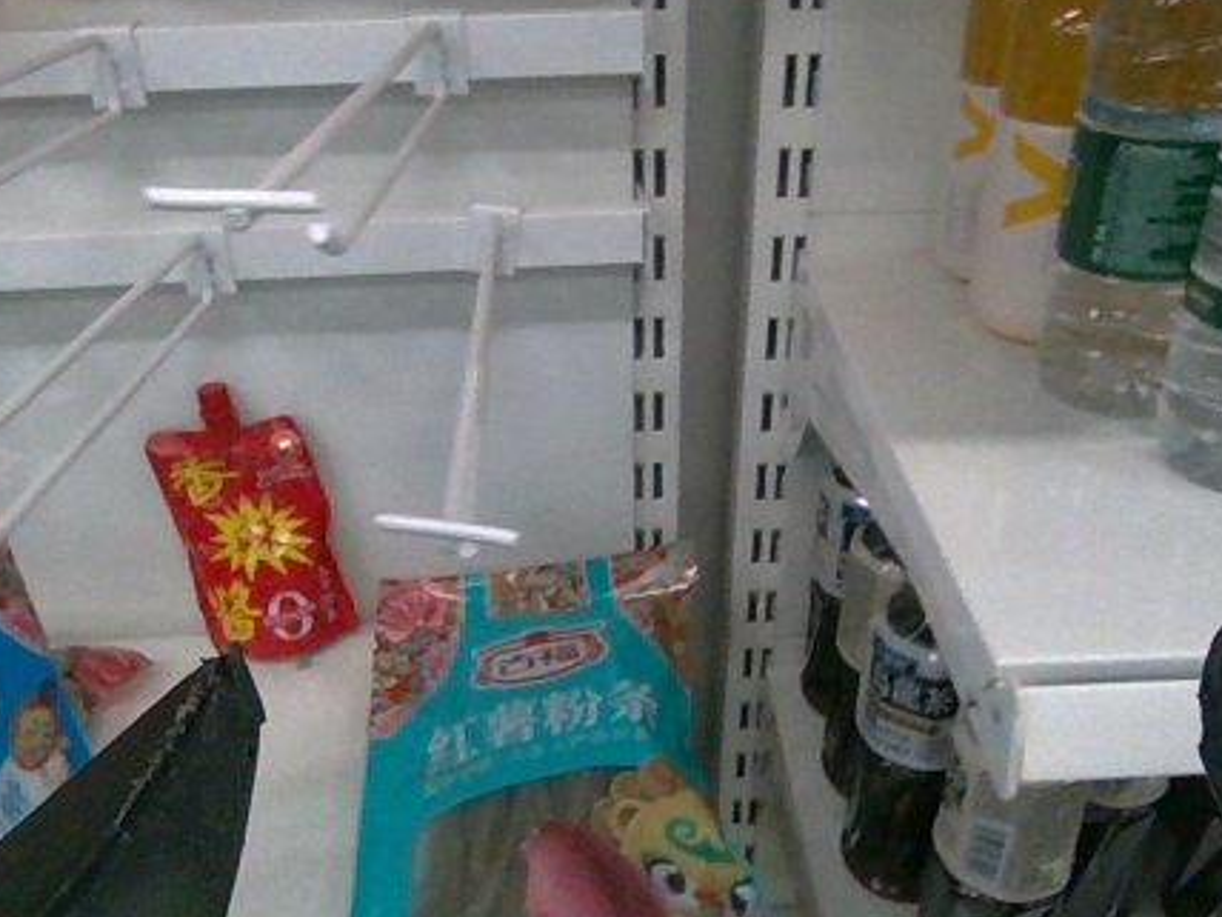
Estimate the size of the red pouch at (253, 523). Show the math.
Physical span ≈ 17.1 cm
Endpoints: (205, 387), (298, 651)
Span in the image = √((298 − 205)² + (651 − 387)²) = 280 px
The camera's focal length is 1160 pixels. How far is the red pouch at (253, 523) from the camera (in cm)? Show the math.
Distance = focal length × physical span / span in the image = 1160 × 17.1 / 280 = 70.8 cm
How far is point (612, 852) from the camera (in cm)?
51.6
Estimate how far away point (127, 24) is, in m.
0.535
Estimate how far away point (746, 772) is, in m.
0.830
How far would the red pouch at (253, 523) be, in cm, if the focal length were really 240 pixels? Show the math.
Distance = focal length × physical span / span in the image = 240 × 17.1 / 280 = 14.7 cm
